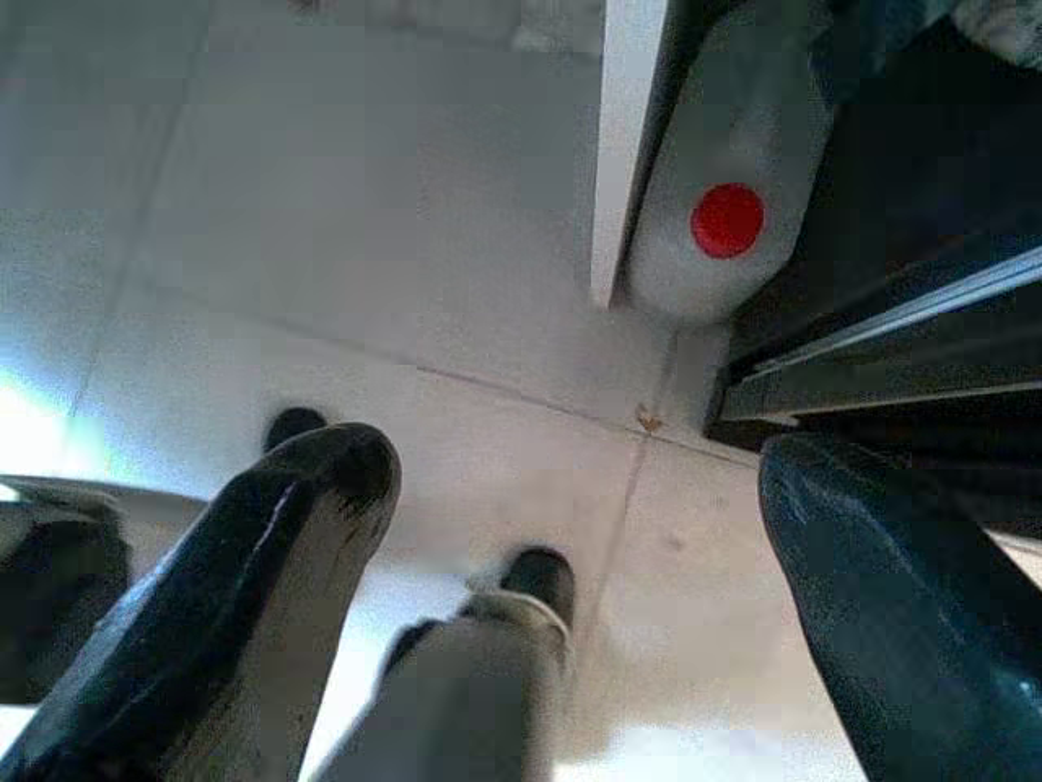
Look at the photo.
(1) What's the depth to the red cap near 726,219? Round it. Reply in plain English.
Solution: The camera is 47cm from the red cap near 726,219.
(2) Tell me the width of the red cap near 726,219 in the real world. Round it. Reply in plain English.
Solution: Around 5cm, I'd say.
